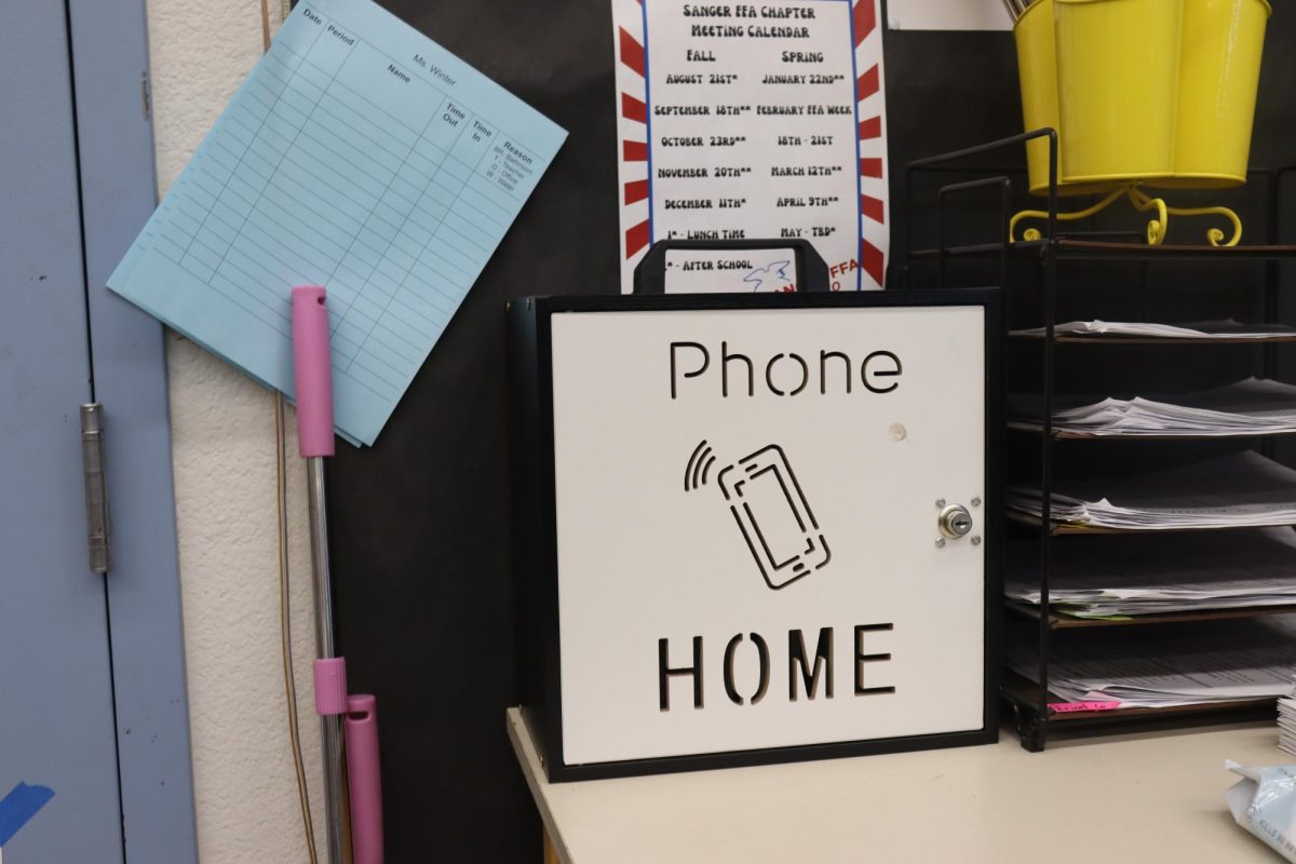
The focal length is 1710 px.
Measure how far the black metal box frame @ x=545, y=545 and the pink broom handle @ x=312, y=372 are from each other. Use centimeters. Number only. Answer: 21.5
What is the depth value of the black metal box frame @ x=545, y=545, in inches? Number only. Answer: 42.6
